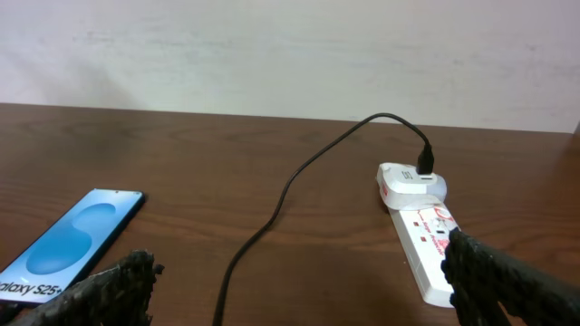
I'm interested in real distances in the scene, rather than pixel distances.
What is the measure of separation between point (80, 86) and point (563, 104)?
973 millimetres

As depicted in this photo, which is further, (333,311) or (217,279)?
(217,279)

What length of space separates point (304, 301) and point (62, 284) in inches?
8.39

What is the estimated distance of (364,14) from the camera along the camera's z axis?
508 millimetres

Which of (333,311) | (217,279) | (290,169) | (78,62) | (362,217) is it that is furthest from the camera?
(78,62)

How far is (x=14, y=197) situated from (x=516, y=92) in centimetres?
81.9

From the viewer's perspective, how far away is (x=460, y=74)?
1.795ft

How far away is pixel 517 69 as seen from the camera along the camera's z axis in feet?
1.76

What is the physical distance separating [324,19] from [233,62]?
0.19 metres

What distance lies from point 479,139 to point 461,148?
2.76 inches

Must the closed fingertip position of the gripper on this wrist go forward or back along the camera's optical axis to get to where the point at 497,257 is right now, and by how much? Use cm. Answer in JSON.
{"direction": "back", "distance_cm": 2.1}

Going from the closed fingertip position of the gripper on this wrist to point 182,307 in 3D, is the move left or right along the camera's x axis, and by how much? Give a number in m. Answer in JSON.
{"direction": "left", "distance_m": 0.090}

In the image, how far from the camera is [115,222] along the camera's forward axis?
320 mm

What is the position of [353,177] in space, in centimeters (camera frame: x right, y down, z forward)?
(9.7, 2.2, 43.0)

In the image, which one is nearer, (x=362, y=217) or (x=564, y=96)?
(x=362, y=217)

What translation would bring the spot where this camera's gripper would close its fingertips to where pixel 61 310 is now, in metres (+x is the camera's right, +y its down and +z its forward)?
(-0.048, -0.003, -0.033)

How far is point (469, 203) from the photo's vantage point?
38.8cm

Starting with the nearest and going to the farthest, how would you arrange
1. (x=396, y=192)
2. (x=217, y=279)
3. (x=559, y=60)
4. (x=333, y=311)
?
(x=333, y=311), (x=217, y=279), (x=396, y=192), (x=559, y=60)

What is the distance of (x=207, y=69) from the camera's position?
576 millimetres

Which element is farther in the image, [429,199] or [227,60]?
[227,60]

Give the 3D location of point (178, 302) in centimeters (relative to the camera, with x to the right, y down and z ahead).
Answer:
(-9.5, 12.3, 25.3)

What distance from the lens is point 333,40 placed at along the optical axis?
53.3 centimetres

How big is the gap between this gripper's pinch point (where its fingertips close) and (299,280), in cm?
19.9

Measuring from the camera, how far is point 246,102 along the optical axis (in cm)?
60.5

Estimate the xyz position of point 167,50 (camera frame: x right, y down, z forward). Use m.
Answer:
(-0.232, -0.215, 0.564)

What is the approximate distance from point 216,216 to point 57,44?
528 mm

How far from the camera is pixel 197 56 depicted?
0.57m
